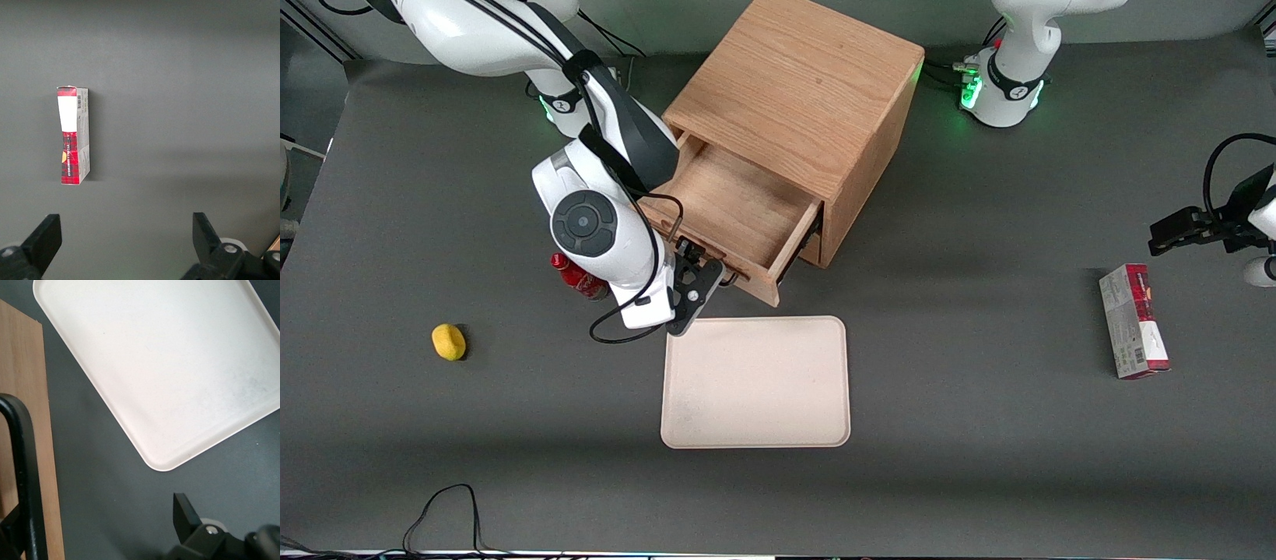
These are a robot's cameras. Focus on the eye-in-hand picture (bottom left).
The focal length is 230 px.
If you want to line up with the black bar handle at x=25, y=471, is it a left or a right move?
Answer: Left!
Up or down from the gripper's aim in the wrist cam: how far to the black bar handle at x=25, y=471?
Answer: Estimate: 3.3 cm up.
